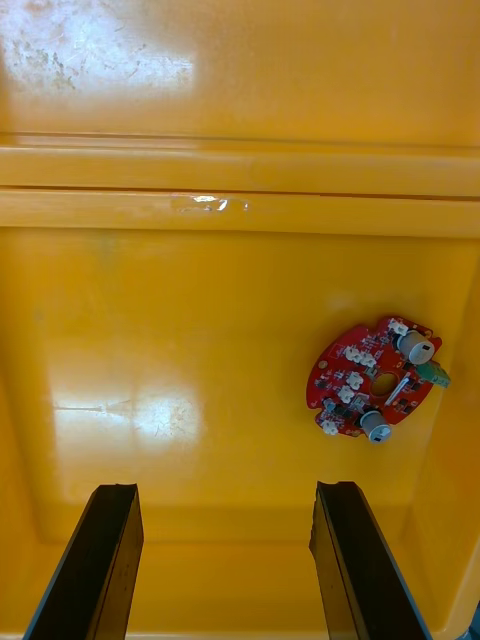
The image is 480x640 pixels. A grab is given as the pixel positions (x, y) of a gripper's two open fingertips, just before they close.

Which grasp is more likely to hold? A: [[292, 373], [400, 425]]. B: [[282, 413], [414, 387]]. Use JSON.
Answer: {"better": "A", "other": "slips"}

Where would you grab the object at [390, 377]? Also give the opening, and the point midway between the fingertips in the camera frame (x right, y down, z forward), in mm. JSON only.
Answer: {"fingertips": [[298, 362], [400, 423]], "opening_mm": 90, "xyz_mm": [81, 57, 263]}

